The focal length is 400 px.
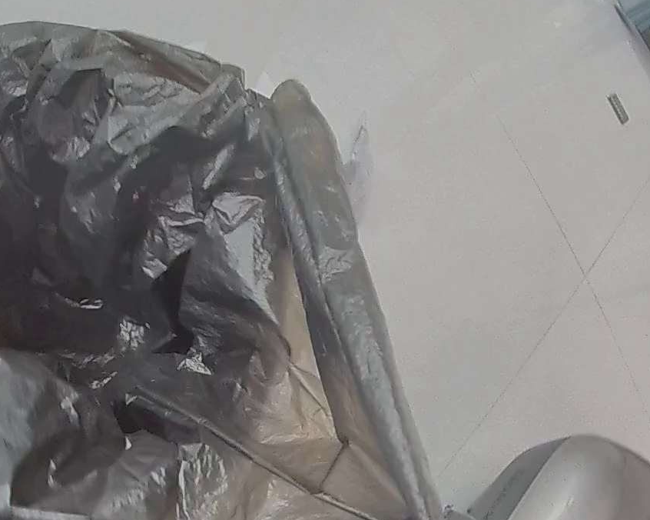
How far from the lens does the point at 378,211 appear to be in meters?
0.504

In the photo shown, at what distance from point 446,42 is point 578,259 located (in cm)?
50.1

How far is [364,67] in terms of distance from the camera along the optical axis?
57.6 centimetres

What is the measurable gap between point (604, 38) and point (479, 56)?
1112mm

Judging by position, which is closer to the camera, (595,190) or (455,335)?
(455,335)

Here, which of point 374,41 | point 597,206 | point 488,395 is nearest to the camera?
point 488,395

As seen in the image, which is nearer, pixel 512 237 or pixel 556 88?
pixel 512 237

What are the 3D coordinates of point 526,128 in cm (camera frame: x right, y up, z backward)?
(39.8, 28.2, -73.7)

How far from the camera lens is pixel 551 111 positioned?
32.38 inches

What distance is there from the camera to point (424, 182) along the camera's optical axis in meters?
0.554

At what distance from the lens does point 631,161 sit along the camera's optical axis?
1011 millimetres

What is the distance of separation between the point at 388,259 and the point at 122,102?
37.7cm

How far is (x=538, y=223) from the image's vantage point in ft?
2.157

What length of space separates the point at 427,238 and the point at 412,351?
0.513ft

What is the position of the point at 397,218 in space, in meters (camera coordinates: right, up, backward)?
(0.092, 0.055, -0.513)

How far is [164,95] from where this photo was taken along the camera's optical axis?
150 millimetres

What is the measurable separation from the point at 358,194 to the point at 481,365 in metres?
0.282

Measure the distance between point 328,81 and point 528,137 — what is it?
447 mm

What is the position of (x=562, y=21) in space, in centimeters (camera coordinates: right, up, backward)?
(73.6, 83.4, -108.6)

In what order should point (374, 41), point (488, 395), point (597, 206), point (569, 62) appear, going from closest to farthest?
point (488, 395) < point (374, 41) < point (597, 206) < point (569, 62)

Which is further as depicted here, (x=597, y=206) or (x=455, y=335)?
(x=597, y=206)

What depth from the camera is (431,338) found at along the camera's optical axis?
478mm

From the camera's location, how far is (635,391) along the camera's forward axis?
664 millimetres
